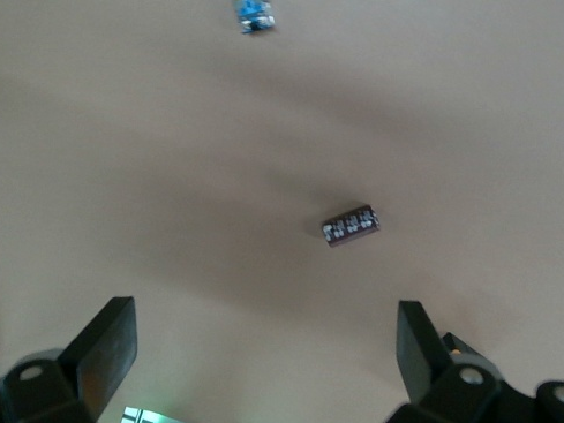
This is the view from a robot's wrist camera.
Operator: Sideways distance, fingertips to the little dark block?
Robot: 8.3 centimetres right, roughly.
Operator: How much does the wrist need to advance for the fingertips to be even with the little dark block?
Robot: 34.2 centimetres.
